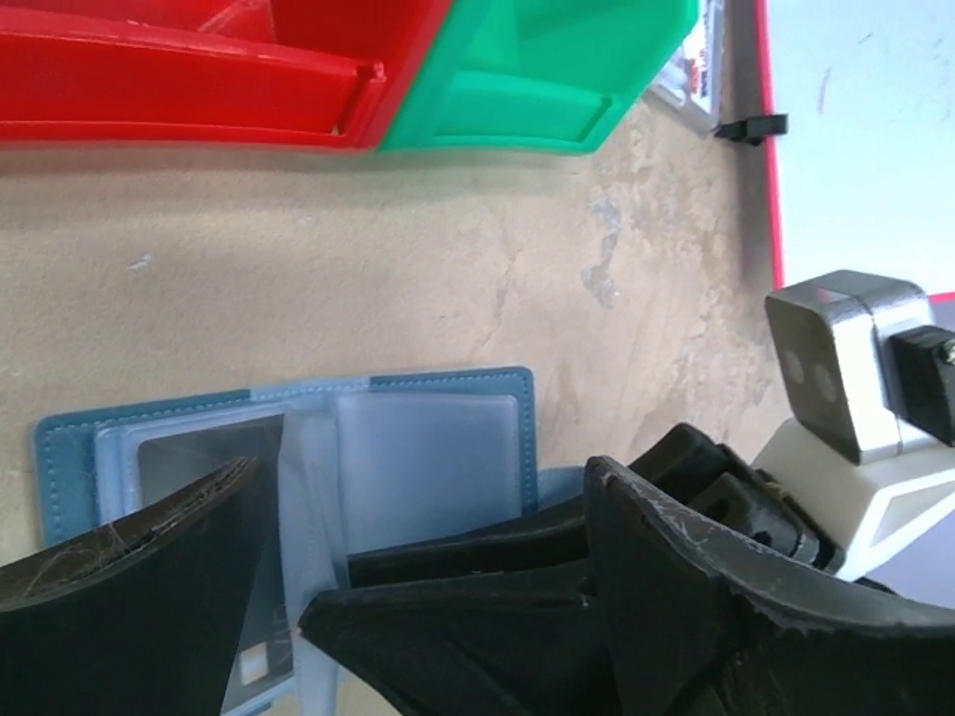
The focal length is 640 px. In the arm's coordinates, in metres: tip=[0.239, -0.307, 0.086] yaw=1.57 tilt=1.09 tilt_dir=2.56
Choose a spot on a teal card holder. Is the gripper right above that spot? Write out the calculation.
Teal card holder: at (69, 463)
Spot straight below the gripper: (270, 446)
Gap right in the image ≈ -0.053 m
Gap up in the image ≈ -0.001 m
Image right, in the arm's axes = (cos(yaw), sin(yaw)) = (cos(1.57), sin(1.57)) = (0.001, 1.000)
Image up, in the arm's axes = (-sin(yaw), cos(yaw)) = (-1.000, 0.001)
Move = gap right · image right + gap up · image up = -0.053 · (0.001, 1.000) + (-0.001) · (-1.000, 0.001) = (0.001, -0.053) m
Target = tip + move = (0.239, -0.307) + (0.001, -0.053) = (0.240, -0.360) m
Distance to move = √(0.001² + (-0.053)²) = 0.053 m
Lined up (within 0.02 m)? 0.053 ≥ 0.02, so no
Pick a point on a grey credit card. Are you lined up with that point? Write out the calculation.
Grey credit card: at (196, 455)
Spot straight below the gripper: (270, 446)
Gap right in the image ≈ -0.021 m
Gap up in the image ≈ -0.002 m
Image right, in the arm's axes = (cos(yaw), sin(yaw)) = (cos(1.57), sin(1.57)) = (0.001, 1.000)
Image up, in the arm's axes = (-sin(yaw), cos(yaw)) = (-1.000, 0.001)
Move = gap right · image right + gap up · image up = -0.021 · (0.001, 1.000) + (-0.002) · (-1.000, 0.001) = (0.002, -0.021) m
Target = tip + move = (0.239, -0.307) + (0.002, -0.021) = (0.241, -0.328) m
Distance to move = √(0.002² + (-0.021)²) = 0.021 m
Lined up (within 0.02 m)? 0.021 ≥ 0.02, so no
